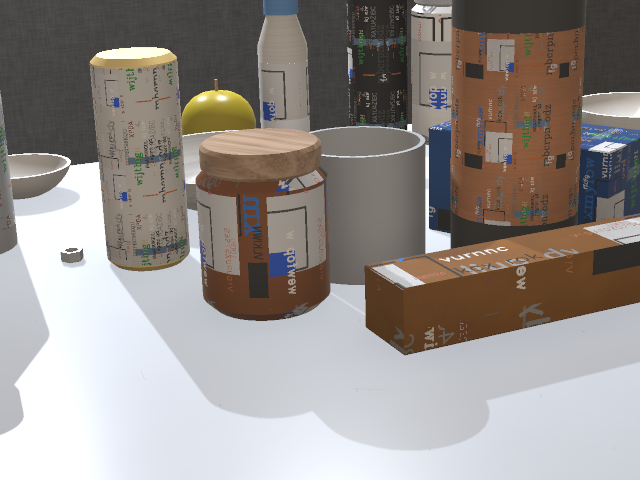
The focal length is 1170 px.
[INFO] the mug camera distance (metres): 0.68
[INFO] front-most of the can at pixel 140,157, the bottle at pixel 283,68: can
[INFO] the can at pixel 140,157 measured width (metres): 0.05
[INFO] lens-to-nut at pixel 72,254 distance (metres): 0.75
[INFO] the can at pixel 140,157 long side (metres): 0.14
